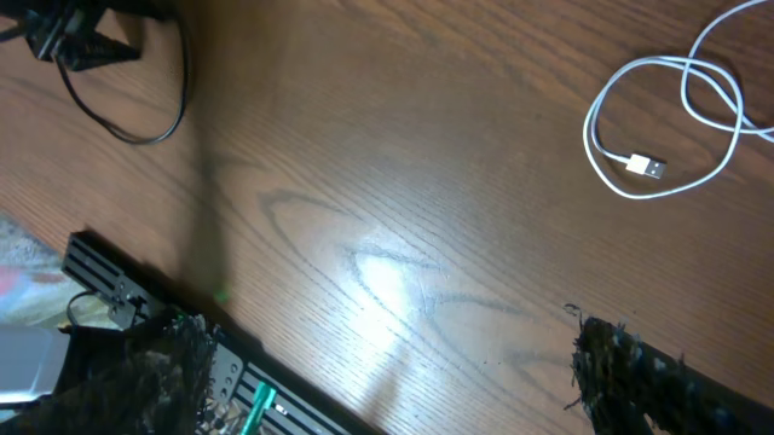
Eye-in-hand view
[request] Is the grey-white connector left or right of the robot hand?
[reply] right
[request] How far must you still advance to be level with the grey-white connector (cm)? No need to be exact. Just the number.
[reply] 24
